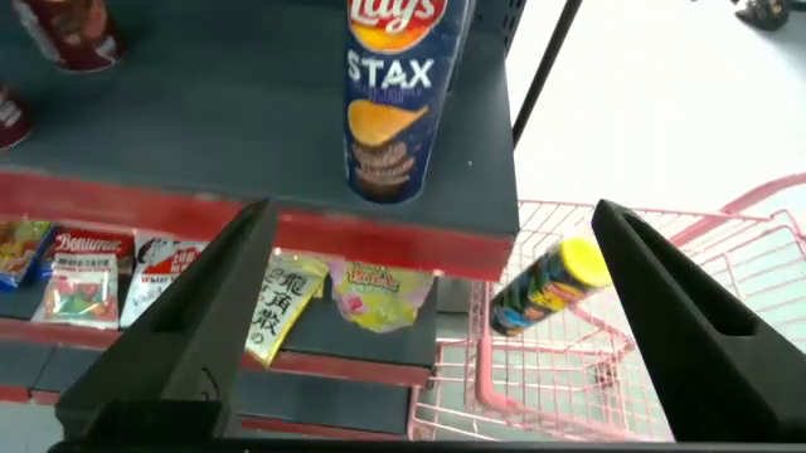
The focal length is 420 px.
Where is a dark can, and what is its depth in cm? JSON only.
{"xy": [68, 25], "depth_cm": 34.7}
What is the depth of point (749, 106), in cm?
212.6
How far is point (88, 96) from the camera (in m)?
0.37
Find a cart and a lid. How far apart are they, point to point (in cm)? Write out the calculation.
Cart: at (588, 400), depth ≈ 115.8 cm
Lid: at (581, 253), depth ≈ 45.3 cm
Gap in the image plane ≈ 55.9 cm
Depth gap = 115.8 - 45.3 = 70.5 cm
Distance = sqrt(gap in the image plane^2 + depth gap^2) = sqrt(55.9^2 + 70.5^2) = 90.0 cm
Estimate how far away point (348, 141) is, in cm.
28.1
